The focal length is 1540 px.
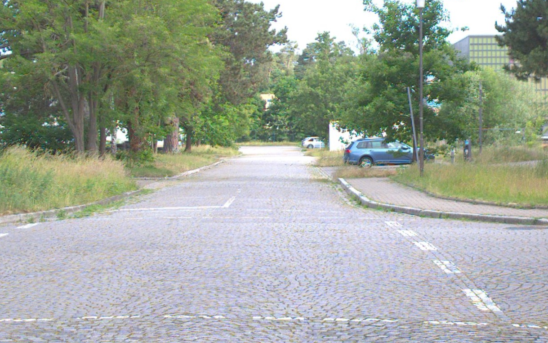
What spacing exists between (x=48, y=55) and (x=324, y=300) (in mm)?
51275

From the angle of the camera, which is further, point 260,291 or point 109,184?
point 109,184

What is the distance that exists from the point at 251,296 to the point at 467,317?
6.92 ft

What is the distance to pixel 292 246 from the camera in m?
20.3

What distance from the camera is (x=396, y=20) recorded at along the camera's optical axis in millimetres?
54788

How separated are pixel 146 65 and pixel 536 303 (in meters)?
43.3

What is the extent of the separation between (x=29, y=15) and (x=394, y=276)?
44332 millimetres

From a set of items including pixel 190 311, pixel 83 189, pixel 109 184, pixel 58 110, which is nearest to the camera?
pixel 190 311

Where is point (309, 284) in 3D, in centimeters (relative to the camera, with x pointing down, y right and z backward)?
(111, 35, -1520)

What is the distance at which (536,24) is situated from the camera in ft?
145

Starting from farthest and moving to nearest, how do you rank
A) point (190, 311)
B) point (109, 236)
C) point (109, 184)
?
point (109, 184) → point (109, 236) → point (190, 311)

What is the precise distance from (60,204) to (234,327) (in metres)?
18.2

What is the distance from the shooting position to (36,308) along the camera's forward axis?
526 inches

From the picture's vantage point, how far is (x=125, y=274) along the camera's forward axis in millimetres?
16587

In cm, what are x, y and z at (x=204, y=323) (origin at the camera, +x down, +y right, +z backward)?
(121, -55, -1235)

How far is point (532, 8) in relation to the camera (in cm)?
4319

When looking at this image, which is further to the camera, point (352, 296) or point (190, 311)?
point (352, 296)

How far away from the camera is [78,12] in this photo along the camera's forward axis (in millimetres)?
59971

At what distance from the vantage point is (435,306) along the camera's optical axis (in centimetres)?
1359

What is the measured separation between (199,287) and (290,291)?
0.95 m

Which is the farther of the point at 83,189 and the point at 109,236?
the point at 83,189

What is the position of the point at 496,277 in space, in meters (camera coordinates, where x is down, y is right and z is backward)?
(1.11, 2.33, -16.09)

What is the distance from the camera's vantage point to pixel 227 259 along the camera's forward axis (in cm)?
1807
